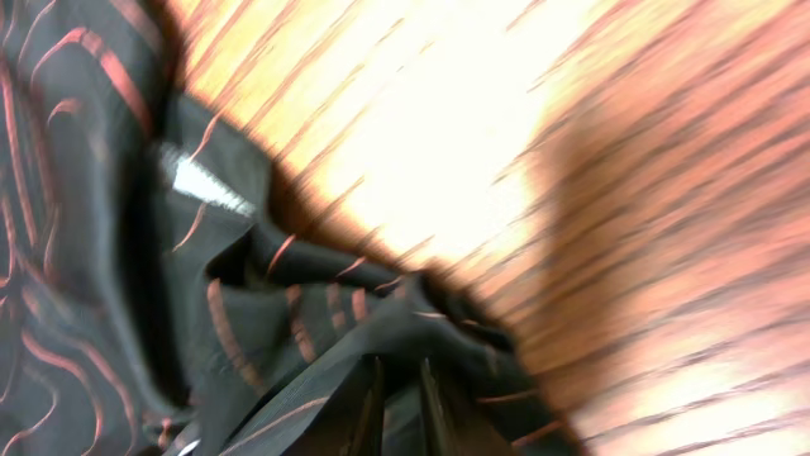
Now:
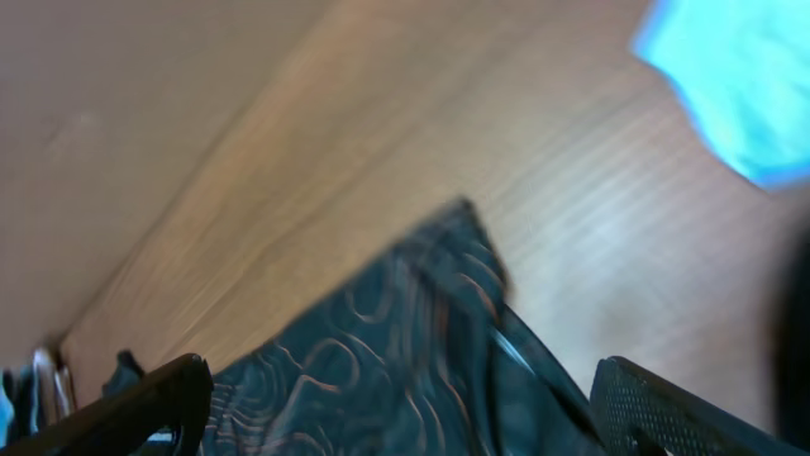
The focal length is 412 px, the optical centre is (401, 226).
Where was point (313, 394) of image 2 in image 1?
out of view
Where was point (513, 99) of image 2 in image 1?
out of view
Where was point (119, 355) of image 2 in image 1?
out of view
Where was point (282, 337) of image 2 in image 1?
out of view
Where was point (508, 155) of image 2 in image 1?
out of view
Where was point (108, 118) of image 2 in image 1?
out of view
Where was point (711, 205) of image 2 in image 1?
out of view
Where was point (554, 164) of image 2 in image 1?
out of view
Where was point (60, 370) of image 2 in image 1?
out of view
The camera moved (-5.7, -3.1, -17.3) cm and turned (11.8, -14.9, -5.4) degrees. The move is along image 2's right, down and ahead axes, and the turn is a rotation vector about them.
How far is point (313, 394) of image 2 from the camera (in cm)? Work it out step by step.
Match in image 1: out of view, so can't triangulate
Estimated depth: about 36.0 cm
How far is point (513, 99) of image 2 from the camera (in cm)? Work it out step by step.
Match in image 1: out of view, so can't triangulate
Estimated depth: about 27.8 cm
